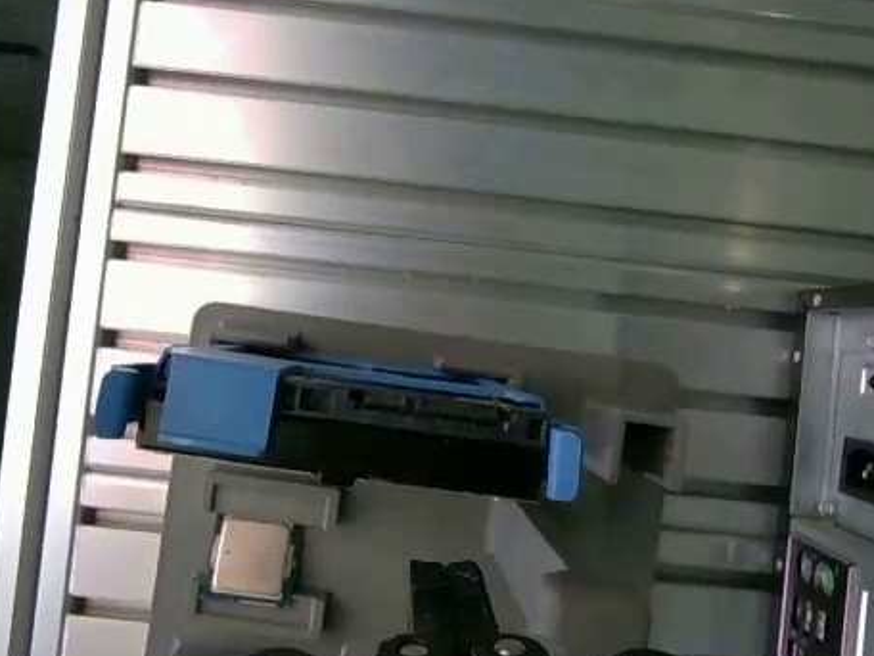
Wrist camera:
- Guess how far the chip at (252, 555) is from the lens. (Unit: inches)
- The chip at (252, 555) sits about 12.6 inches away.
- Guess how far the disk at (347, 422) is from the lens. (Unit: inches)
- The disk at (347, 422) sits about 7.3 inches away.
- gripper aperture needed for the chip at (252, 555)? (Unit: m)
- 0.034 metres or so.
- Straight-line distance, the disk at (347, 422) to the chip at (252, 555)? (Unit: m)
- My estimate is 0.164 metres.
